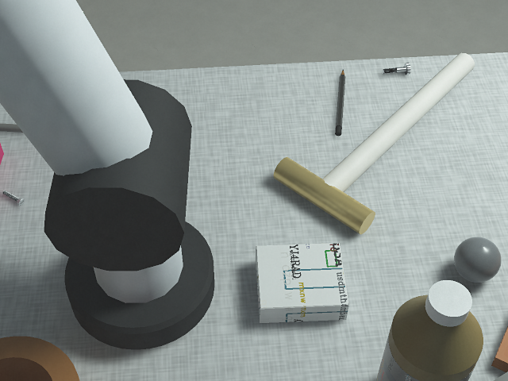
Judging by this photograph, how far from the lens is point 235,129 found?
86.2 cm

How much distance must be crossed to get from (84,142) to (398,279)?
1.145 ft

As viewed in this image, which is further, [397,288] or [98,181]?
[397,288]

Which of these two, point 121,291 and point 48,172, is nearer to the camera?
point 121,291

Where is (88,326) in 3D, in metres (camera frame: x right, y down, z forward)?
(-0.145, 0.119, 0.676)

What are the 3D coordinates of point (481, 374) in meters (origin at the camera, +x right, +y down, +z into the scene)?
(0.198, 0.160, 0.670)

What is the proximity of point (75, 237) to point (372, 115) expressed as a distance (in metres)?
0.423

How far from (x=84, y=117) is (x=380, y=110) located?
45.5 cm

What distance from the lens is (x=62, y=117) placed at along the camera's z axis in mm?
504

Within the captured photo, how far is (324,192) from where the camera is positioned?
0.770 m

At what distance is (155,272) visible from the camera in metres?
0.649

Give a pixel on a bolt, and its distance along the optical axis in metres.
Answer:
(402, 69), 0.917 metres

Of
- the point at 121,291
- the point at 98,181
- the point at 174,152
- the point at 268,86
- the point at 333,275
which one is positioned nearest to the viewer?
the point at 98,181

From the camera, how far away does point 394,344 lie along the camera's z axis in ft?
1.854

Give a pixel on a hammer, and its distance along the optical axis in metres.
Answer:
(369,152), 0.808 metres

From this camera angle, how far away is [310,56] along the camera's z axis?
2383mm

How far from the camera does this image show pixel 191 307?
67.3 cm

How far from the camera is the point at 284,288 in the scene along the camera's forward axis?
0.696 metres

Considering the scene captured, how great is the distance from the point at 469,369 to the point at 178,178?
25.3cm
